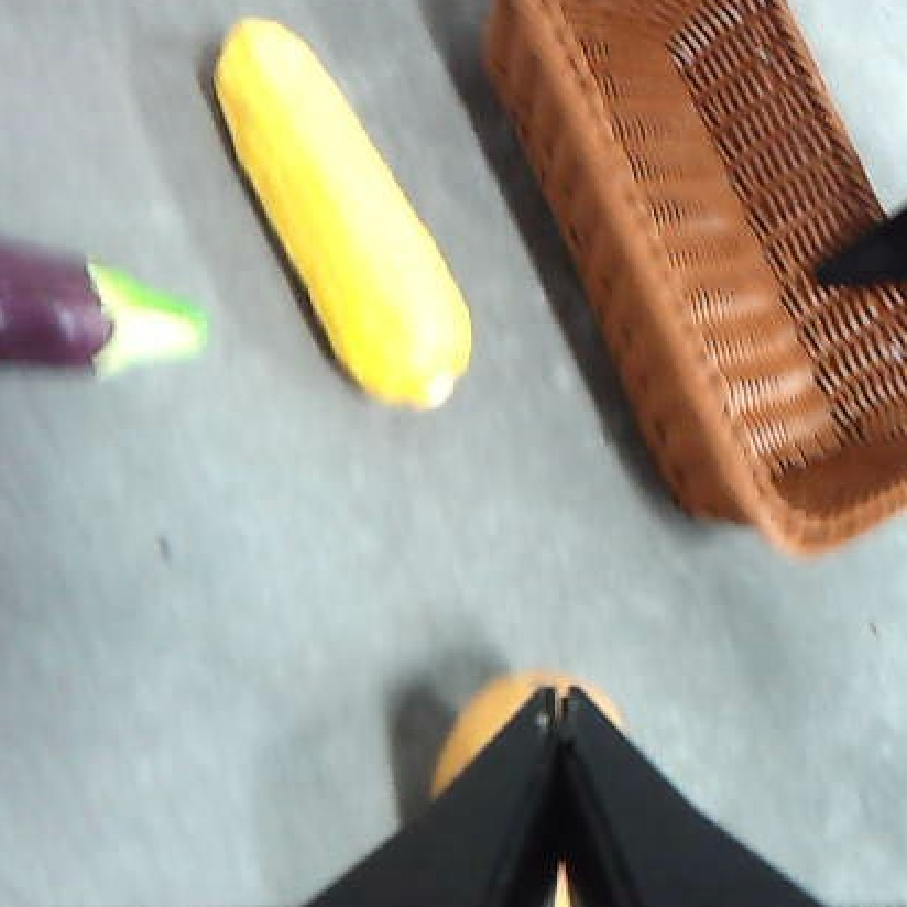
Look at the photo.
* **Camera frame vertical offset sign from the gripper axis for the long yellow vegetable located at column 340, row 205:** up
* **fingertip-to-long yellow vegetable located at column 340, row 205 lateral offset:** left: 69 millimeters
